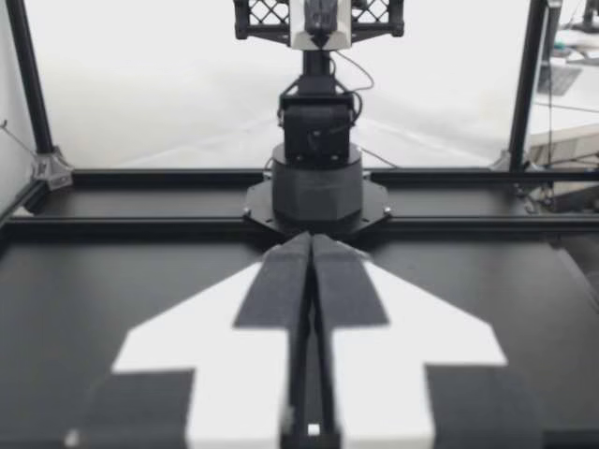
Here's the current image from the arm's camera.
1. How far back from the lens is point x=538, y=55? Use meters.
It's 0.857 m away.
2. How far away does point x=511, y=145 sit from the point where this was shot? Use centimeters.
About 93.3 cm.
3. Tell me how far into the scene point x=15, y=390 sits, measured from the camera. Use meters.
Approximately 0.524 m.
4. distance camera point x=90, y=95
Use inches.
36.7 in or so.
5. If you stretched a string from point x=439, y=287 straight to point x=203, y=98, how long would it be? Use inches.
Somewhere around 21.6 in.
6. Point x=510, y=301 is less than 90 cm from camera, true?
yes
